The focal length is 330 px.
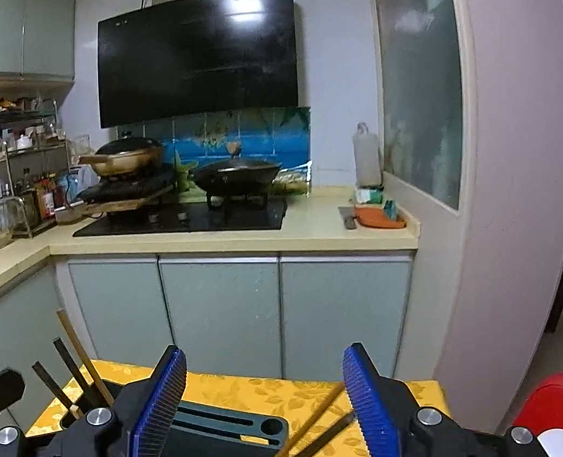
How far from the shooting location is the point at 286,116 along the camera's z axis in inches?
53.13

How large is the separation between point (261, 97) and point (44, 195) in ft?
3.33

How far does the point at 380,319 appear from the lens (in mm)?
964

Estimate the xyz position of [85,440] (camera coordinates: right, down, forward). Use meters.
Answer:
(-0.048, 0.051, 0.059)

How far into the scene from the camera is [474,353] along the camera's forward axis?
2.196 feet

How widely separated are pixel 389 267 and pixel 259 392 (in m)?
0.57

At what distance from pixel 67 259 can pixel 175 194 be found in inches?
23.04

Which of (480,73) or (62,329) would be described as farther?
(62,329)

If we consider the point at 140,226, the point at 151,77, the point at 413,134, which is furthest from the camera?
the point at 151,77

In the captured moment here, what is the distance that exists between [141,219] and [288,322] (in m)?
0.64

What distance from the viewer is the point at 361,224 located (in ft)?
3.27

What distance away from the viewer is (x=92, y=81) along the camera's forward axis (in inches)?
51.94

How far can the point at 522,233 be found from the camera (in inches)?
22.82

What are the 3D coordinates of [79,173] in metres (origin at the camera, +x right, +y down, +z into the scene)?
(-0.933, -0.284, 1.342)

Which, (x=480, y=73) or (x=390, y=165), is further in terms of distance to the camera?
(x=390, y=165)

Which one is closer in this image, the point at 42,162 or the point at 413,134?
the point at 413,134

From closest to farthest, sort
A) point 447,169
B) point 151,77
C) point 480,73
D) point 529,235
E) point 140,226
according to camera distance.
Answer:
point 480,73 < point 529,235 < point 447,169 < point 140,226 < point 151,77

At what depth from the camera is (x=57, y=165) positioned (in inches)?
53.12

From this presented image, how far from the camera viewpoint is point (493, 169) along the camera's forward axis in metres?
0.55

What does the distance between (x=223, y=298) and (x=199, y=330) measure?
153mm

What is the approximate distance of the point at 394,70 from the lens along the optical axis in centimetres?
106.9

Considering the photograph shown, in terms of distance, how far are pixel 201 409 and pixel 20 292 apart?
36.79 inches

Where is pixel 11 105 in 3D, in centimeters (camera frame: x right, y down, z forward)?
(-110.0, -56.3, 97.8)
